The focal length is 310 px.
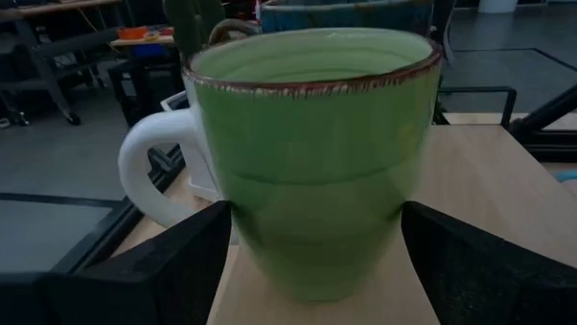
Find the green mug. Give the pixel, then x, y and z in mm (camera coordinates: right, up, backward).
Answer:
[316, 161], at (8, 0, -87)

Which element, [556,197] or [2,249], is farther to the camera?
[2,249]

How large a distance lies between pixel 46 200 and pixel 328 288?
2411 millimetres

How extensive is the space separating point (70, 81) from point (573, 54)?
215.72 inches

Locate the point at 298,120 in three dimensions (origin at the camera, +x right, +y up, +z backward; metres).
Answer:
(0.003, 0.011, -0.080)

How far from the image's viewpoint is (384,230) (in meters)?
0.114

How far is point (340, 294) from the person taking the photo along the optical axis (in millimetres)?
132

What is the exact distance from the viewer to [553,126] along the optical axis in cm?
54.3

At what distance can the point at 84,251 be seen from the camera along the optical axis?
1.175 ft

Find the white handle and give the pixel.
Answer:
(153, 175)

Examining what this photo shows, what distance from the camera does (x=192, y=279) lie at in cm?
7.4

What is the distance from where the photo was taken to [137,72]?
257.1 centimetres

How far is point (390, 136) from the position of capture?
0.288 ft

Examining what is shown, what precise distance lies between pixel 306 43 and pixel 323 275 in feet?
0.330

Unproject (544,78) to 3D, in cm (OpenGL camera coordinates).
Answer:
(247.7, 81.5, -292.2)

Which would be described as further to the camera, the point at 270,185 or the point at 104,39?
the point at 104,39

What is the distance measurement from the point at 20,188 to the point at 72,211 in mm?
593

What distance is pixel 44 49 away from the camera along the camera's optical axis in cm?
303.0

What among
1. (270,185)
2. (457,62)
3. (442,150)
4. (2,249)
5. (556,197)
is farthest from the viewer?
(457,62)
